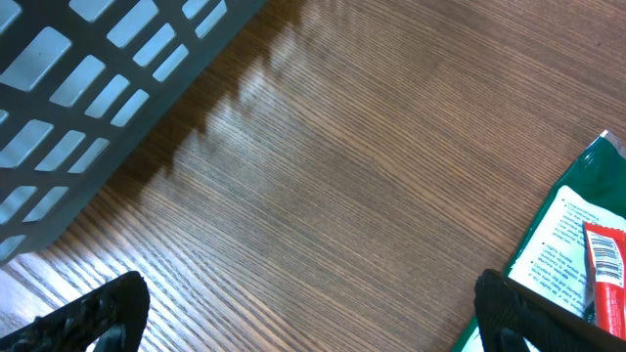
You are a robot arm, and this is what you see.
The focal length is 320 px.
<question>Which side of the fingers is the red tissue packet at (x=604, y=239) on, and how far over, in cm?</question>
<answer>right 18.7cm</answer>
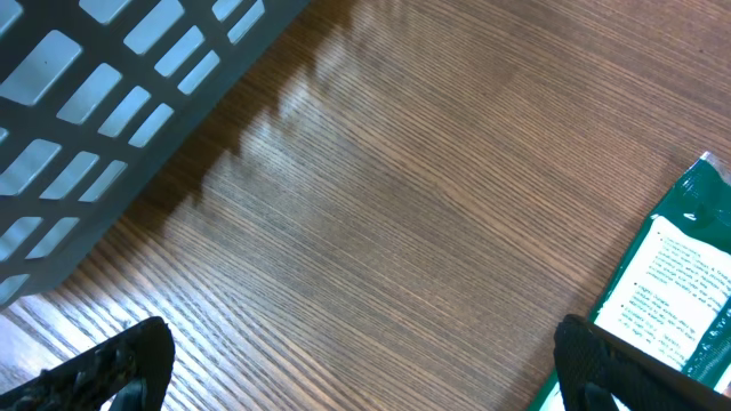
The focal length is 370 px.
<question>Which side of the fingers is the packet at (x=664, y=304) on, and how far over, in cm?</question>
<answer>right 16.5cm</answer>
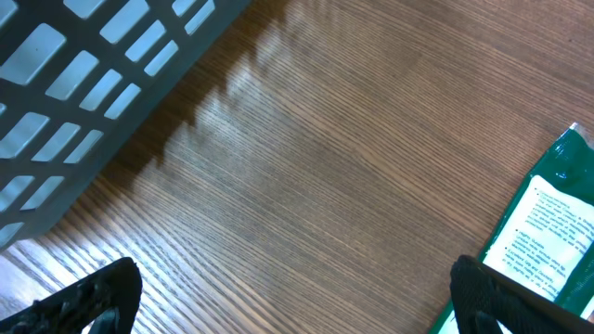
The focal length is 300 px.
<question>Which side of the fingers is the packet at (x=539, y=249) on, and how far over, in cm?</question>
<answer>right 16.5cm</answer>
